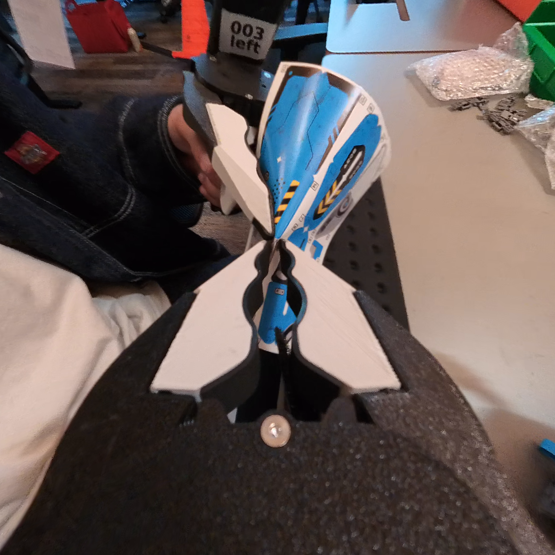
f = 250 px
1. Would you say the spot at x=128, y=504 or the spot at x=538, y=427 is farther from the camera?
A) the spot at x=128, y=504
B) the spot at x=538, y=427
B
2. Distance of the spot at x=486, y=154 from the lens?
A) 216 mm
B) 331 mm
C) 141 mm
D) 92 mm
B
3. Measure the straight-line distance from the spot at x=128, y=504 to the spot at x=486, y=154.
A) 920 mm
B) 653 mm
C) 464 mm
C
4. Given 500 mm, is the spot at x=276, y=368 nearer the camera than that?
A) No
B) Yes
B
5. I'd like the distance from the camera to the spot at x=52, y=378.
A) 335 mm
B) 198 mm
B
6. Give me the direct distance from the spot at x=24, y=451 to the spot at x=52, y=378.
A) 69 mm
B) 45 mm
B
